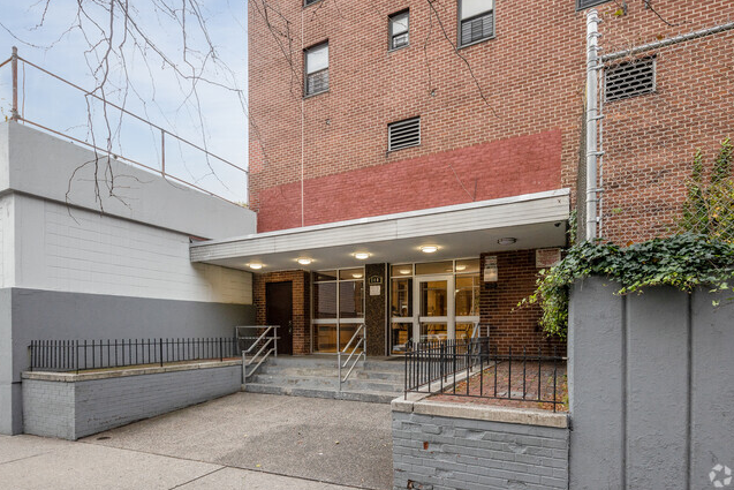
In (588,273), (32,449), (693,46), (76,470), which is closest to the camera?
(588,273)

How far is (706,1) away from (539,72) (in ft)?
10.1

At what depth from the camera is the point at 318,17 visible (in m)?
12.9

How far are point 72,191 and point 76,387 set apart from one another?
374cm

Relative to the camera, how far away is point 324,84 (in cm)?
1284

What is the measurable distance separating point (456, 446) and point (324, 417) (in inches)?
149

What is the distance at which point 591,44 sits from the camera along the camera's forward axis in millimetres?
4113

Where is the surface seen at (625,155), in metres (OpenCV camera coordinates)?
(4.24, -1.47, 7.18)

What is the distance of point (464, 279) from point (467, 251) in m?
0.98

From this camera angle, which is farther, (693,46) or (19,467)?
(693,46)

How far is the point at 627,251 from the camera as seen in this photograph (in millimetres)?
3770

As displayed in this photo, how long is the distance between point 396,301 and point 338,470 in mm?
6672

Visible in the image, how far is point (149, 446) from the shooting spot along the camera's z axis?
6621 mm

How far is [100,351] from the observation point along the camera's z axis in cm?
850

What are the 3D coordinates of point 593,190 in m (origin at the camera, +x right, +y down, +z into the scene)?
(2.08, -0.50, 4.00)

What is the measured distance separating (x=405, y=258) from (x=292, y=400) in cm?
440

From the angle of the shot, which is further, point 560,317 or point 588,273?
point 560,317

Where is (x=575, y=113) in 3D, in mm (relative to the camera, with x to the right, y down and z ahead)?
(4436, -2794, 9310)

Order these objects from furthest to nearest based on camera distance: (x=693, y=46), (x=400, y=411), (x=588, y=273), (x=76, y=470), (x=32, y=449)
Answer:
(x=693, y=46), (x=32, y=449), (x=76, y=470), (x=400, y=411), (x=588, y=273)

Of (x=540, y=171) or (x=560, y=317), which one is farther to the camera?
(x=540, y=171)

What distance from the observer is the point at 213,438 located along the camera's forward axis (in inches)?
270

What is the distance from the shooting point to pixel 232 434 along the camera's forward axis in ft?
23.1

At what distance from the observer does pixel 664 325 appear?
12.0 feet
